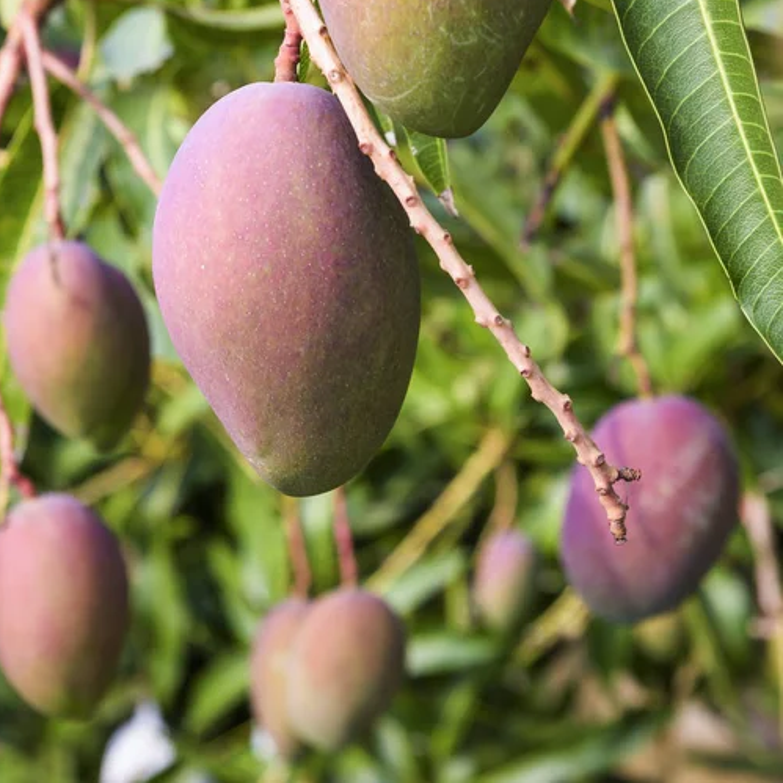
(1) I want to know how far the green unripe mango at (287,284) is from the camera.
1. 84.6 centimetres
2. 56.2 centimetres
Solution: 2
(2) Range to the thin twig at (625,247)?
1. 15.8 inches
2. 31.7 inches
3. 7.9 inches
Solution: 2
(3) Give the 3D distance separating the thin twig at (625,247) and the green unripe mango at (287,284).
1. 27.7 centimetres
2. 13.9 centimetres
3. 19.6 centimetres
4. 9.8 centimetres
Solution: 1
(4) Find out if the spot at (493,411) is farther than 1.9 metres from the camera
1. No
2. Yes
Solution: 1
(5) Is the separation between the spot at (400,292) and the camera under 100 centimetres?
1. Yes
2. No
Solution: 1
